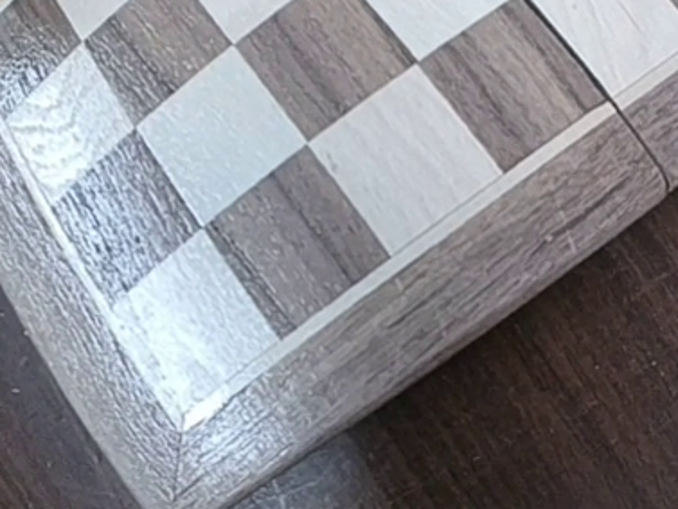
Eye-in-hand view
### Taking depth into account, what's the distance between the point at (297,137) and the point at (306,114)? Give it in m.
0.006 m.

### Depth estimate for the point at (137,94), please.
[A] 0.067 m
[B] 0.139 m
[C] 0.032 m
B

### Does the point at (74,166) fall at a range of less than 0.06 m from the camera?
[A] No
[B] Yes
A

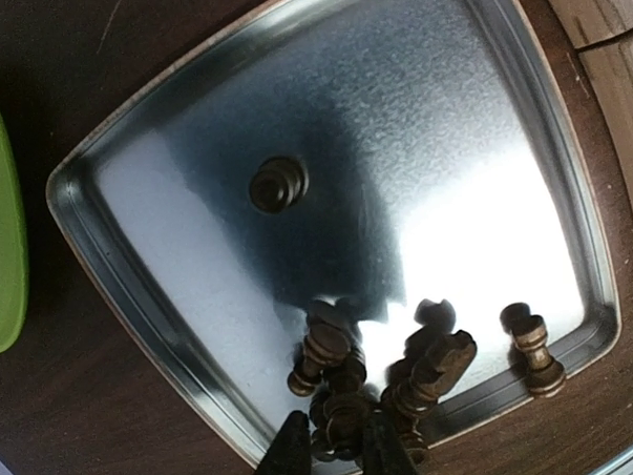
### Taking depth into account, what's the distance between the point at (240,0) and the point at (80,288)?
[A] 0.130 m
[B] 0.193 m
A

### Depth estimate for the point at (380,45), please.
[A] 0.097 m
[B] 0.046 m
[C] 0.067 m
A

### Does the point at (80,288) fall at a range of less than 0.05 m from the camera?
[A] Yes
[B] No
B

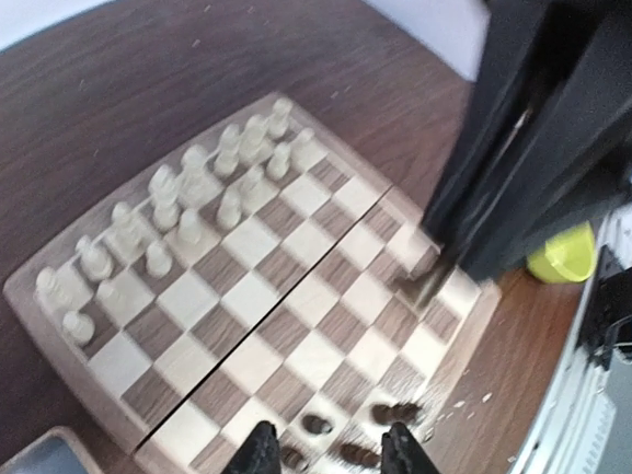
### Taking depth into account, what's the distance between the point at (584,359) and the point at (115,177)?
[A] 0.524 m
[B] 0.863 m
A

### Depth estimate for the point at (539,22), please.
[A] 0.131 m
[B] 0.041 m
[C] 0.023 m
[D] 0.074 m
D

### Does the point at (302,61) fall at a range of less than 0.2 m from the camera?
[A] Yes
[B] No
B

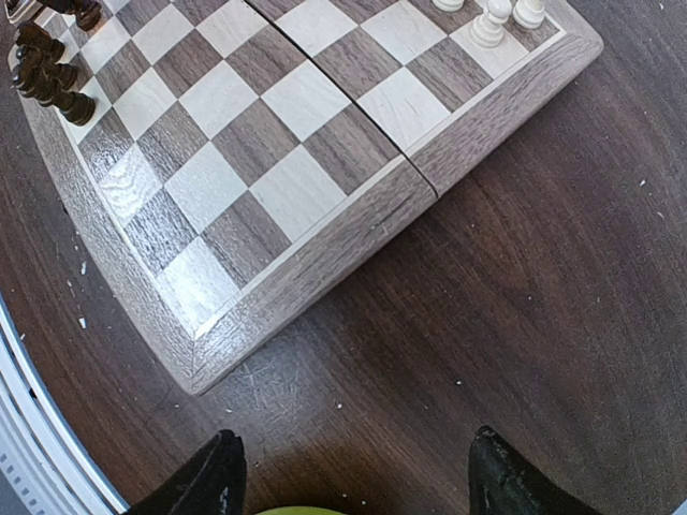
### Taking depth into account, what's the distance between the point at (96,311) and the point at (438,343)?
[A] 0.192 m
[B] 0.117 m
A

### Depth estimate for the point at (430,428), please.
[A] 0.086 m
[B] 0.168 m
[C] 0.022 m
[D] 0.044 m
B

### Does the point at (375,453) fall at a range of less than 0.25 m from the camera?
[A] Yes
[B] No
A

